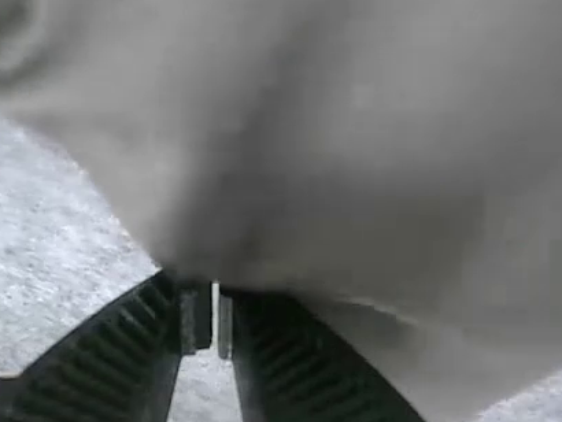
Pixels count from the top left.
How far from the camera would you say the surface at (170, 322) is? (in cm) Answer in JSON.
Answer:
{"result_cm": 11.3}
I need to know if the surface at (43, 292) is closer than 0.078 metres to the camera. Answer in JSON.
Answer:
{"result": false}
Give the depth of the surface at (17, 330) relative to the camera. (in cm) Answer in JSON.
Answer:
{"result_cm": 18.7}
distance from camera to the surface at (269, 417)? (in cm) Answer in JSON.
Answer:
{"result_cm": 9.1}
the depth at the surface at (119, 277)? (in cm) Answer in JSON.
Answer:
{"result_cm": 16.4}
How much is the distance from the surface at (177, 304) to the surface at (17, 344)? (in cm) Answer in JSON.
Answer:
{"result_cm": 10.0}
